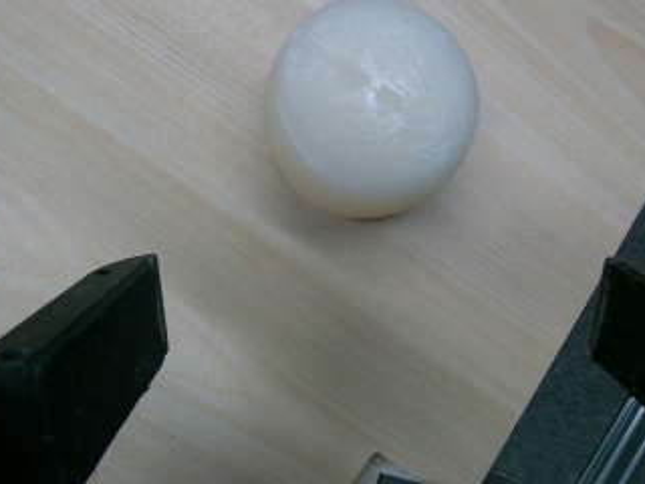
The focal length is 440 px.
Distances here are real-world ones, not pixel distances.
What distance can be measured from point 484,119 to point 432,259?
5.8 centimetres

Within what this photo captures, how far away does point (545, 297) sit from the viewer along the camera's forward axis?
0.17m

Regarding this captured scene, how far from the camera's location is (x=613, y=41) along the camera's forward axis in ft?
0.57

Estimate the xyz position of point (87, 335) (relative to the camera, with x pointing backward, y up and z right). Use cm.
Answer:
(-6.7, -1.4, -3.5)

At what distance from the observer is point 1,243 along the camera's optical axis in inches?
5.85

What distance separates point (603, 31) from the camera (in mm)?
173

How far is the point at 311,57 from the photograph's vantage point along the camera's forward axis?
12.3 cm

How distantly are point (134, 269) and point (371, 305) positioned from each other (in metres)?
0.10

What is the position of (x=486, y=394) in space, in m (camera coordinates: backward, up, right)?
(-0.161, -0.057, 0.061)

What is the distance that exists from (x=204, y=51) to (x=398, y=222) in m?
0.09

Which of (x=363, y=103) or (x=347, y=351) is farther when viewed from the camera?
(x=347, y=351)

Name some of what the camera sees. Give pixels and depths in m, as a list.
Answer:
- ball [373,103]: 0.121 m

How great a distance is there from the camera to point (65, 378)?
0.06 meters

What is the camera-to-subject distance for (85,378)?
6.6cm

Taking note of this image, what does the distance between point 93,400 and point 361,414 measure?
0.11 metres

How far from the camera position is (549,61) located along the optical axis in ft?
0.56

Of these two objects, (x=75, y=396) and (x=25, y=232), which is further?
(x=25, y=232)

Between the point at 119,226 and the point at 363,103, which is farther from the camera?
the point at 119,226
